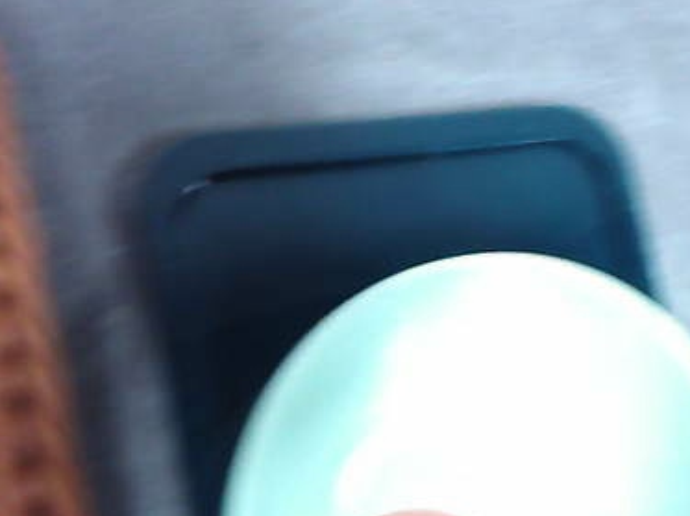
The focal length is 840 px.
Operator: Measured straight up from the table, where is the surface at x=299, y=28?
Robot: 0.000 m
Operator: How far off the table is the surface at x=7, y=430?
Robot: 0.061 m
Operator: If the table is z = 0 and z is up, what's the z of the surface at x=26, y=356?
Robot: 0.061 m
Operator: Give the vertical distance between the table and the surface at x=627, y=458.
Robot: 0.033 m
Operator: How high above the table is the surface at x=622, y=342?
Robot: 0.051 m
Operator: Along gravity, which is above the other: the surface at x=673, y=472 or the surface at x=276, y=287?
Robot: The surface at x=673, y=472
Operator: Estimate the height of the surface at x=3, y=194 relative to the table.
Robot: 0.061 m
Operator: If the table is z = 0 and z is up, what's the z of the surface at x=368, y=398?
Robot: 0.027 m
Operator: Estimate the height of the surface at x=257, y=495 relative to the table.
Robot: 0.055 m
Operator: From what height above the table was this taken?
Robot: 0.249 m
